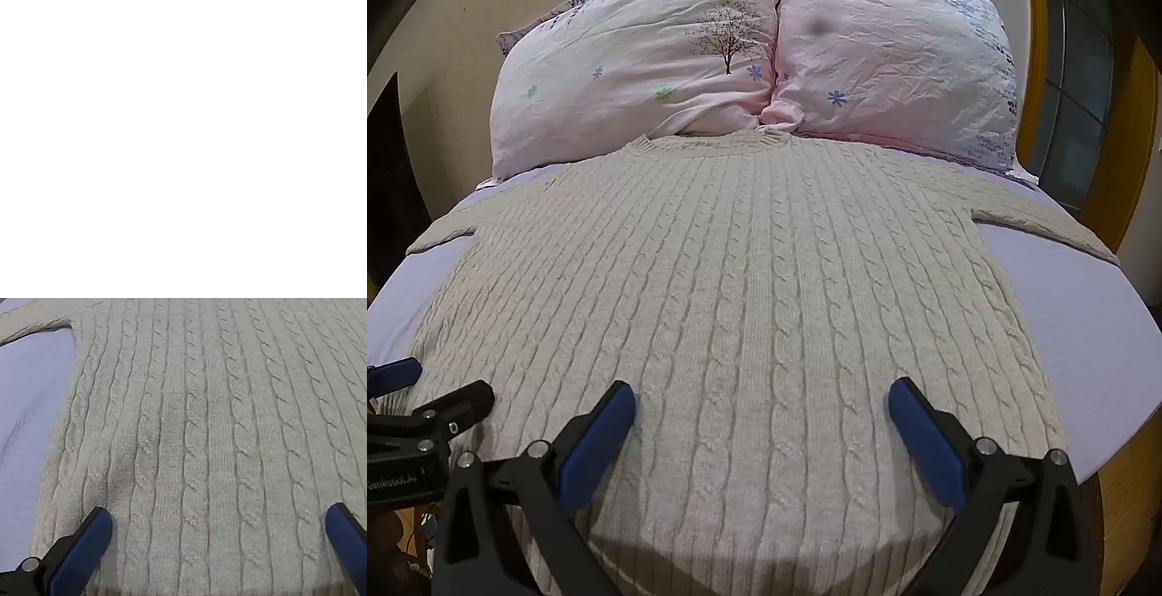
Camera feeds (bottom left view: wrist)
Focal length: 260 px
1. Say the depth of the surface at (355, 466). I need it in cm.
That's 10.5 centimetres.
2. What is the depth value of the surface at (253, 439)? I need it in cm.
It's roughly 12.3 centimetres from the lens.
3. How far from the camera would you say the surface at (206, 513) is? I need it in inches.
Approximately 4.2 inches.
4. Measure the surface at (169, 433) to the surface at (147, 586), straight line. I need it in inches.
Roughly 2.9 inches.
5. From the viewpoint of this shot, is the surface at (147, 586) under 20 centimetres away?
Yes
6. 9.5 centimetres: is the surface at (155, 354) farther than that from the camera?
Yes
